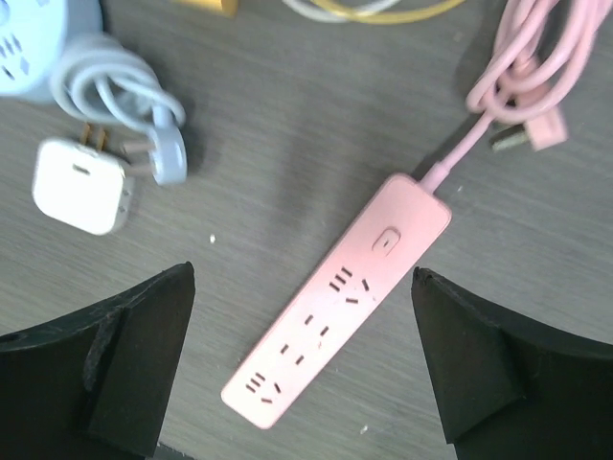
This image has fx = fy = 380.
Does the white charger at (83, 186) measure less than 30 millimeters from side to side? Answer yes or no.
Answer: no
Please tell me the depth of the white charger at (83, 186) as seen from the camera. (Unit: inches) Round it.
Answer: 10 inches
